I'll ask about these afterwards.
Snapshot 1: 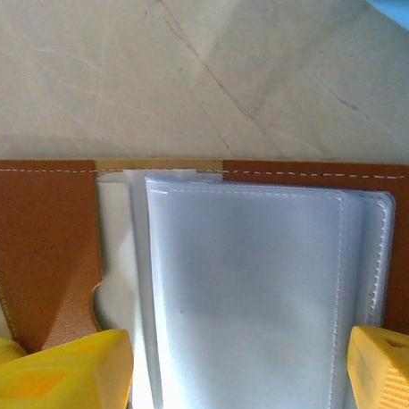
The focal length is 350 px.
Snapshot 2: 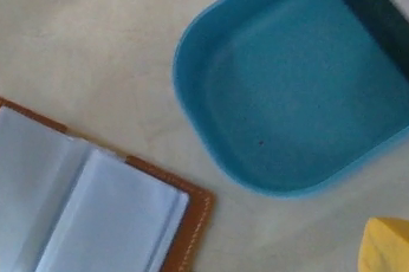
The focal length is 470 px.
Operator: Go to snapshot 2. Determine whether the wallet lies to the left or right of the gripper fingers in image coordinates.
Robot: left
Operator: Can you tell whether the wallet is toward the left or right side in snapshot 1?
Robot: right
